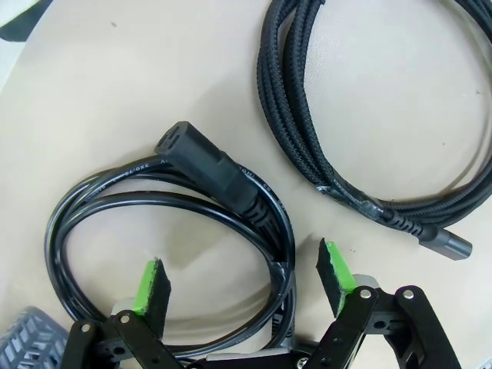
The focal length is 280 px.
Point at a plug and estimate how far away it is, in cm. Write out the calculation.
Location: (183, 146)
Opposite edges: (197, 184), (224, 152)
Size in pixels = sqrt((224 - 197)**2 + (184 - 152)**2) = 42 px
Real size ~ 1.6 cm
Depth = focal length * real size / size in pixels = 280 * 1.6 / 42 = 10.7 cm
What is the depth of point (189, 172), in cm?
10.5
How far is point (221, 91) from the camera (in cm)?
12.3
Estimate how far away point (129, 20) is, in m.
0.109
